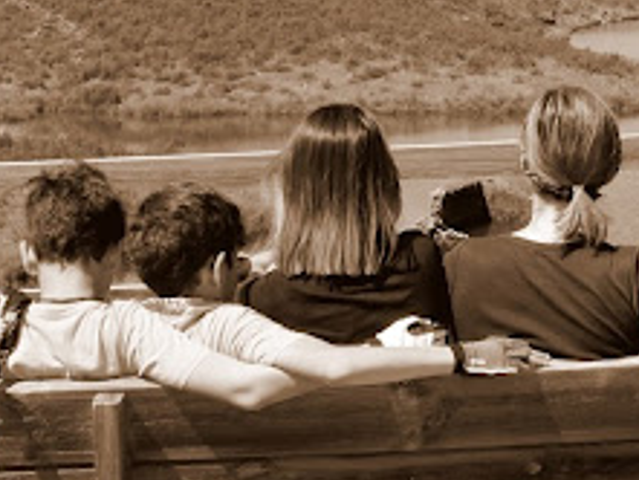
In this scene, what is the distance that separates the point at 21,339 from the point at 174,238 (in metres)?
0.40

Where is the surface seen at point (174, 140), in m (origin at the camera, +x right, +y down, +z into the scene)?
(-3.35, -2.35, 37.91)

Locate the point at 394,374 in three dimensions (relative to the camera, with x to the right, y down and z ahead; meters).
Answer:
(0.15, 0.26, 3.06)

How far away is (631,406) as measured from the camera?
309 cm

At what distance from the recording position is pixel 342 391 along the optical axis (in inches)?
122

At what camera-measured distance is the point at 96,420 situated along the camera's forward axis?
312 cm

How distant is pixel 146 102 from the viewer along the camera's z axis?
4196 centimetres

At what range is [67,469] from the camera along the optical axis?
10.6 ft

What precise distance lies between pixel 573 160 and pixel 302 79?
42.9 m

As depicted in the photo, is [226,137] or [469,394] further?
[226,137]

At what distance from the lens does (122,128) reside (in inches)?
1551

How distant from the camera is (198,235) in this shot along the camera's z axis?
3626 mm

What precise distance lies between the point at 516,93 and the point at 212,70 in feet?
27.9

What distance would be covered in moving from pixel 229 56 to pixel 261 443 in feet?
142

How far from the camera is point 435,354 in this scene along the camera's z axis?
120 inches

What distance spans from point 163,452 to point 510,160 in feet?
8.51

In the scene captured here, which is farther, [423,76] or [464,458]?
[423,76]

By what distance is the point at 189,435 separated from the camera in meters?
3.17

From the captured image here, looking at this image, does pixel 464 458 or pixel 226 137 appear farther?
pixel 226 137

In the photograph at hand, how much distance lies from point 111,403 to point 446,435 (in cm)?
65

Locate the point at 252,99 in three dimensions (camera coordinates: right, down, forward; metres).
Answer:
(-1.74, -3.77, 42.84)

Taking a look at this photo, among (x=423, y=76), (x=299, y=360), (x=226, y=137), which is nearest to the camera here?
(x=299, y=360)

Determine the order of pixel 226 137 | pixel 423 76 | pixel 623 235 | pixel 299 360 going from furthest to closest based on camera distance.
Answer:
pixel 423 76
pixel 226 137
pixel 623 235
pixel 299 360
